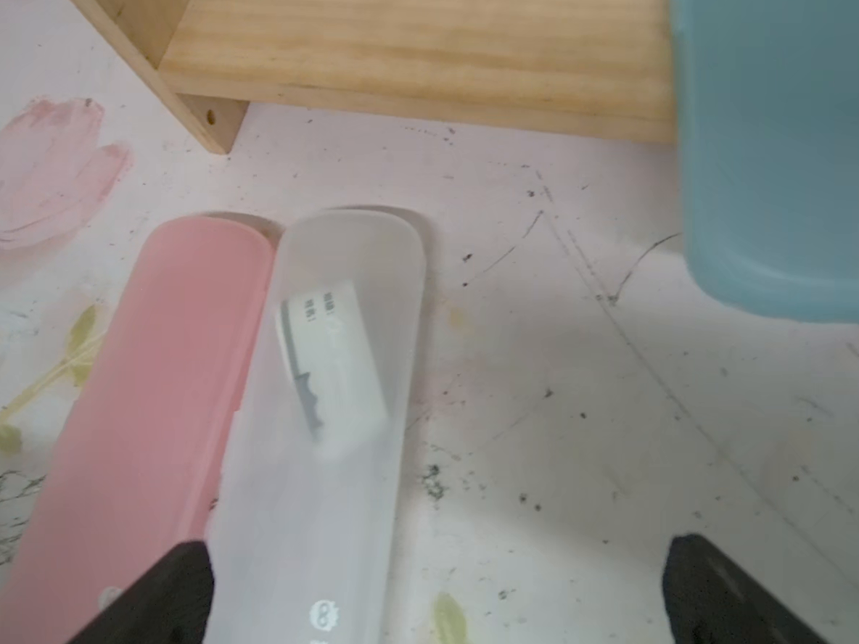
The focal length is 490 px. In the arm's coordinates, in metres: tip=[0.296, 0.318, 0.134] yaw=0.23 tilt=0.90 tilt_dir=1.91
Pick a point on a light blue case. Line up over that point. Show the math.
Light blue case: pixel (824, 197)
Going straight down, the gripper lands at: (473, 542)
Error right in the image ≈ 0.114 m
Error up in the image ≈ 0.091 m
Image right, in the arm's axes = (cos(yaw), sin(yaw)) = (cos(0.23), sin(0.23)) = (0.974, 0.228)
Image up, in the arm's axes = (-sin(yaw), cos(yaw)) = (-0.228, 0.974)
Move = error right × image right + error up × image up = 0.114 × (0.974, 0.228) + 0.091 × (-0.228, 0.974) = (0.090, 0.115) m
Goal = tip + move = (0.296, 0.318) + (0.090, 0.115) = (0.386, 0.433) m
Distance to move = √(0.090² + 0.115²) = 0.146 m
Already lined up (within 0.02 m)? 0.146 ≥ 0.02, so no
